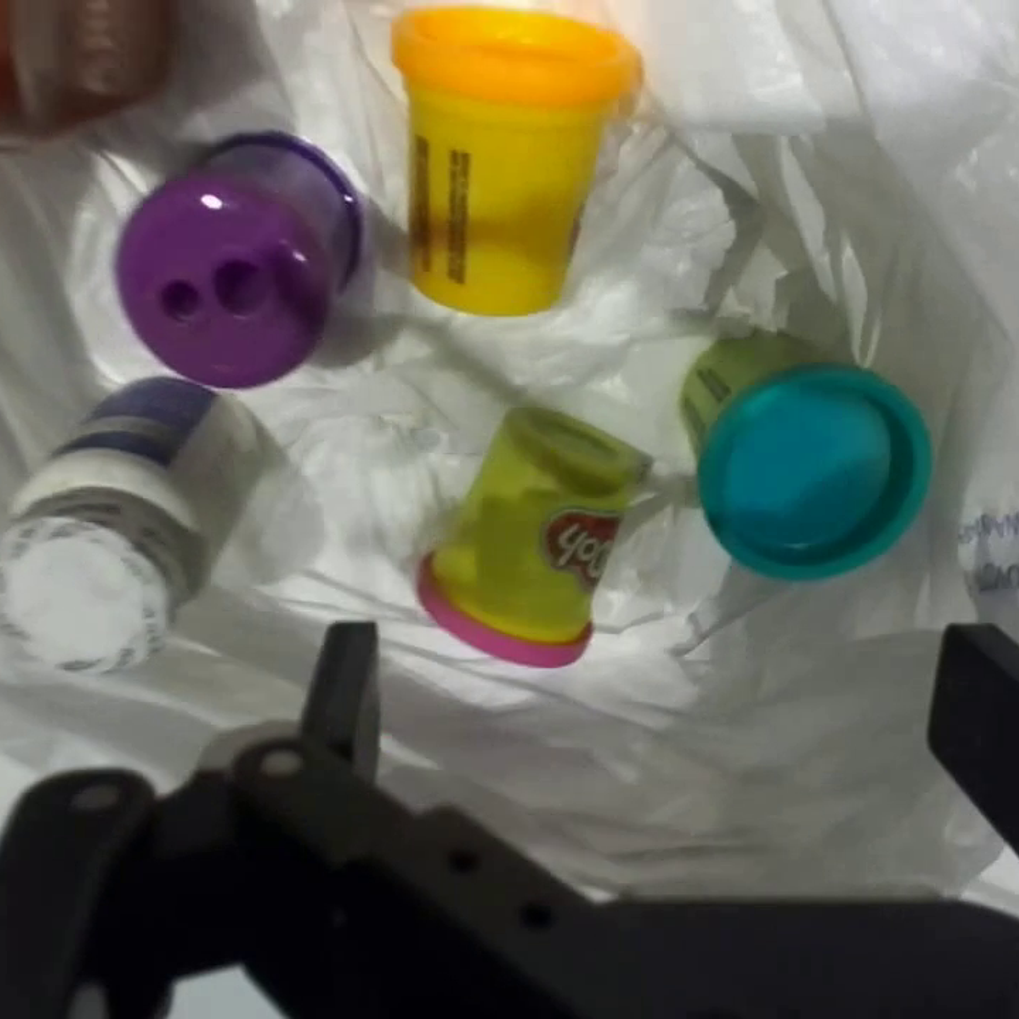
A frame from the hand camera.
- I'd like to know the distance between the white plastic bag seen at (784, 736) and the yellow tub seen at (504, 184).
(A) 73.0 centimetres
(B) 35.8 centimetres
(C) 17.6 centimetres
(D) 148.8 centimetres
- C
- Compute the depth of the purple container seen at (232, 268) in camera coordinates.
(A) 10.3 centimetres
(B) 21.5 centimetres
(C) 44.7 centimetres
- B
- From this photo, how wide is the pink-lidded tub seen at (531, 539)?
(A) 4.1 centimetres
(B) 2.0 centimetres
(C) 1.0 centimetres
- A
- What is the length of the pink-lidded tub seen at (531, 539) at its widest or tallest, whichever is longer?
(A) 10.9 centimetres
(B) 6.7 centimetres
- B
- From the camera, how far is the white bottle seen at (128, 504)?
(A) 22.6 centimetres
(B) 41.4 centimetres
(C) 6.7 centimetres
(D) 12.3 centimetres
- A
